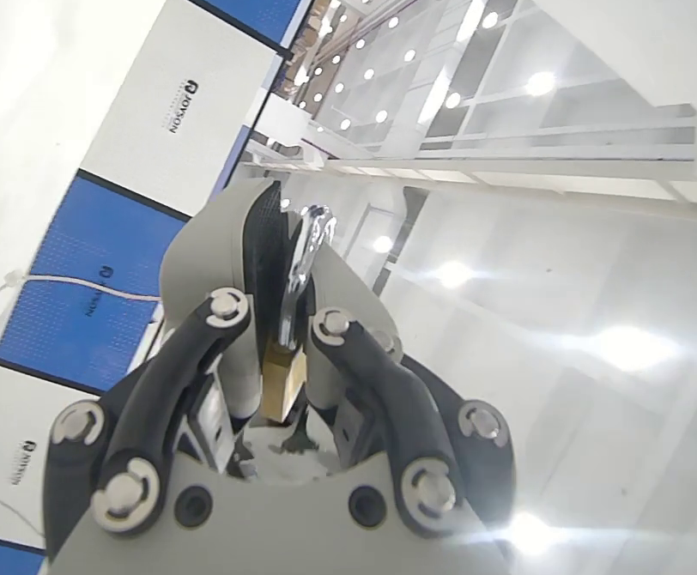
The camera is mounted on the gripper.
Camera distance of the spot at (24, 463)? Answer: approximately 3.110 m
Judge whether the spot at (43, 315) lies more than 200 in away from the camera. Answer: nope
